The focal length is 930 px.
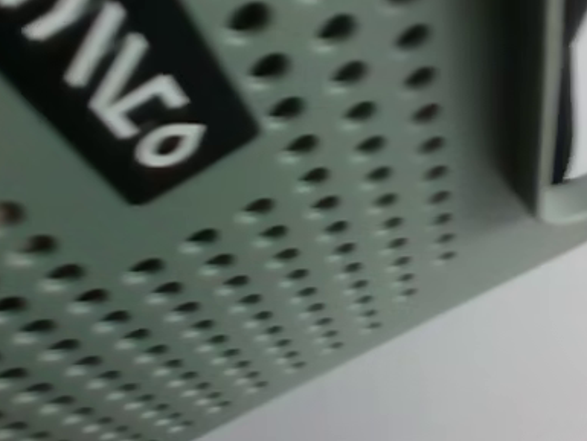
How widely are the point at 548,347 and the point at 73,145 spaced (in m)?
0.472

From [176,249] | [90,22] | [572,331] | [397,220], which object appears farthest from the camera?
[572,331]

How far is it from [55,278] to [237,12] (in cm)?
5.3

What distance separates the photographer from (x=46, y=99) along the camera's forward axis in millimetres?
111

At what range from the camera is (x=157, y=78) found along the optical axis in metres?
0.116

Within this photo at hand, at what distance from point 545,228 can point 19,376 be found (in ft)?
0.396

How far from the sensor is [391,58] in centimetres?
13.5

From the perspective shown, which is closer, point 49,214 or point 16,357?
point 49,214

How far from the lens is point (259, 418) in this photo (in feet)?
1.682

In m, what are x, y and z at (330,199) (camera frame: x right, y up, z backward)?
(0.006, 0.004, -0.163)

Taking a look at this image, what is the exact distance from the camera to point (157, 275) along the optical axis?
15.4cm

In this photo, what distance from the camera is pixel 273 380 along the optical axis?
0.223 metres

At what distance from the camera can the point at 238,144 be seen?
0.134 metres

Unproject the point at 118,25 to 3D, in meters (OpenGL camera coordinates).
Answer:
(-0.020, 0.023, -0.107)

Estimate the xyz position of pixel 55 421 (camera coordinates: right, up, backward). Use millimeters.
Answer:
(-47, -40, -182)

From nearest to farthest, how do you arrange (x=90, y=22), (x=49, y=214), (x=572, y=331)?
(x=90, y=22), (x=49, y=214), (x=572, y=331)

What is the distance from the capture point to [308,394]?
1.689 feet

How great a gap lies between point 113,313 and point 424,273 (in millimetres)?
75

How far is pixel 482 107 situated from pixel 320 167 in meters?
0.029

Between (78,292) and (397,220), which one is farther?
(397,220)

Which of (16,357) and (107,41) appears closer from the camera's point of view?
(107,41)

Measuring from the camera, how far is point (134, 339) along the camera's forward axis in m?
0.171
